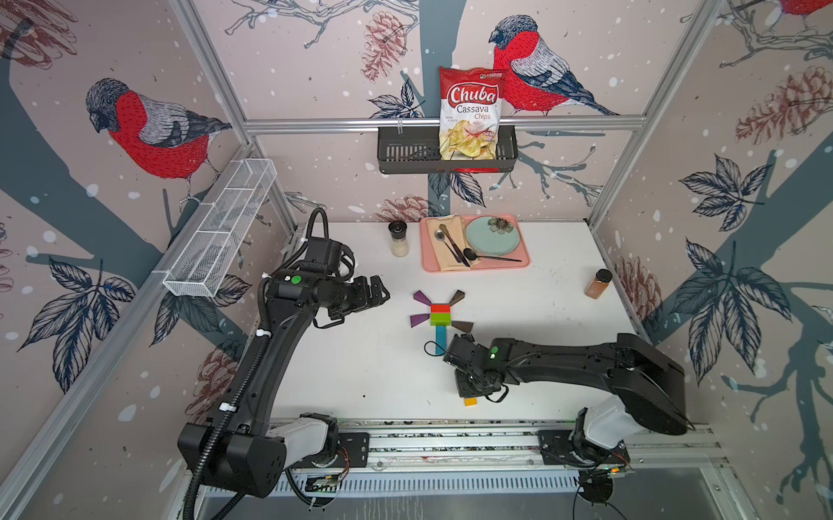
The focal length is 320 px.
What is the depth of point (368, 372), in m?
0.871
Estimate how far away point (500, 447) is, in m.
0.761
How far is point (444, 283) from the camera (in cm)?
106.0
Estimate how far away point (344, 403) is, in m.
0.858
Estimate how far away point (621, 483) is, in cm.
70.6
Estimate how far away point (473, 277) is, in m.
1.087
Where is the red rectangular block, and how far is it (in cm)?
(434, 308), 96.6 cm
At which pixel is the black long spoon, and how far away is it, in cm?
(469, 253), 110.8 cm
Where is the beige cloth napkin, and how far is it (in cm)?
(446, 260), 110.6 cm
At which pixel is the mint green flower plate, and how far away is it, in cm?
(484, 235), 117.4 cm
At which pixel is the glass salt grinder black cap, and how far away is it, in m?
(400, 248), 1.106 m
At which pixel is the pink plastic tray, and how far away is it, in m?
(459, 243), 1.153 m
